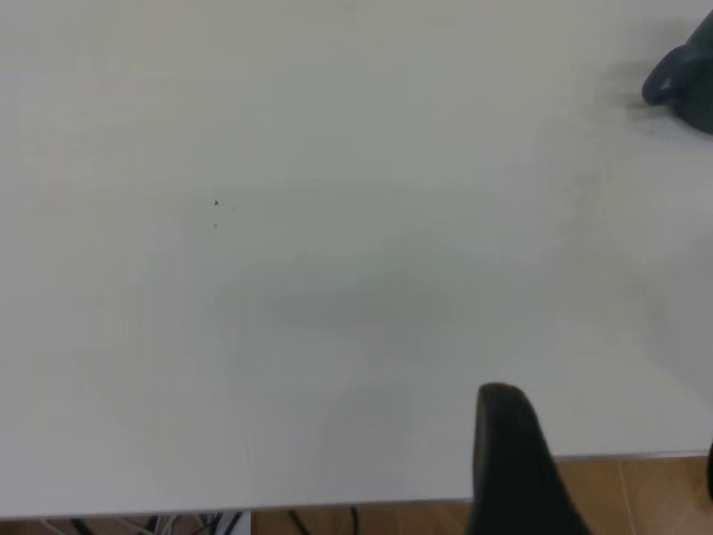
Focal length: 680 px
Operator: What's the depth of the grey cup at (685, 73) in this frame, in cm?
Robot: 54.0
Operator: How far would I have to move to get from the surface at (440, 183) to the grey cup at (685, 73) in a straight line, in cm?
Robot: 20.7
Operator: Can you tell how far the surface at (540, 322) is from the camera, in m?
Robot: 0.504
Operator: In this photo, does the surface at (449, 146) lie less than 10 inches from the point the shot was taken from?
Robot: No
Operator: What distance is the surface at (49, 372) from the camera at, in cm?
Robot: 48.8
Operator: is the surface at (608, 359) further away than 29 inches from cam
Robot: No
